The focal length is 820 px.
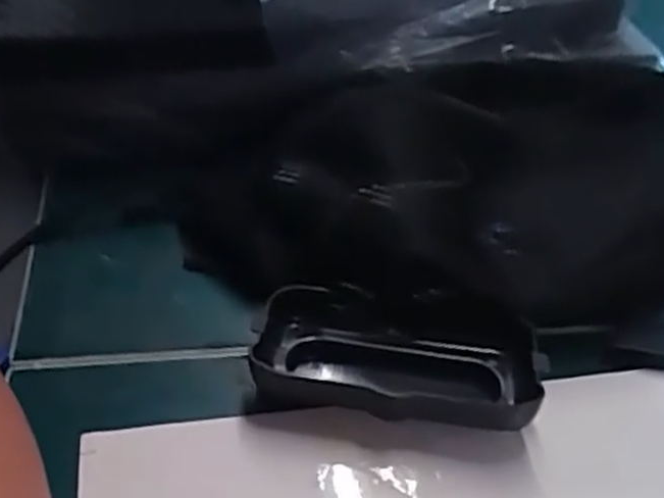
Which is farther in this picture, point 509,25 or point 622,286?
point 509,25

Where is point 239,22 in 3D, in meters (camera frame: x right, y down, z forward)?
(-0.046, -0.111, 0.401)

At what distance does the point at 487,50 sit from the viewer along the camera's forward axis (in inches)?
17.02

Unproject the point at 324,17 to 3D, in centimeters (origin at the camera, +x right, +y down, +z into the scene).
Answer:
(-0.4, -11.5, 40.7)

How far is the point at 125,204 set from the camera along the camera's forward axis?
0.42 metres

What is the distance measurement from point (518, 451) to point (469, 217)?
0.11 meters

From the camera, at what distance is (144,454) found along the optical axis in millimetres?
311

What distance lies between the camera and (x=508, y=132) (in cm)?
43.7

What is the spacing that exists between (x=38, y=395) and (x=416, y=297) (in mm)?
162

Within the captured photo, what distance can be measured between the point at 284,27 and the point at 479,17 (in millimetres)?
101

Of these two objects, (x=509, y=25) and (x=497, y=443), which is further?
(x=509, y=25)

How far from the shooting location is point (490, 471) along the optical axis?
31.3 centimetres

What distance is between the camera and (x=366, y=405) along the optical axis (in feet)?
1.05

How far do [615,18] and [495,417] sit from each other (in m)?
0.24

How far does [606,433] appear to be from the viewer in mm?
326

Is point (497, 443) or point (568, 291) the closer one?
point (497, 443)

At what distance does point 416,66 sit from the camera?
0.43m

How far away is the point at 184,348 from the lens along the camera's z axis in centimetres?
35.3

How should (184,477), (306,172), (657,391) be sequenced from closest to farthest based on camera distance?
(184,477)
(657,391)
(306,172)

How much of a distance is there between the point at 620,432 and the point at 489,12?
218 millimetres

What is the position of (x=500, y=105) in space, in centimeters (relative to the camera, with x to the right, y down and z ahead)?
(8.9, -7.6, 44.2)

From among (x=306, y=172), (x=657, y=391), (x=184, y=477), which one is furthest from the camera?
(x=306, y=172)

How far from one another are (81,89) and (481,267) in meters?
0.22
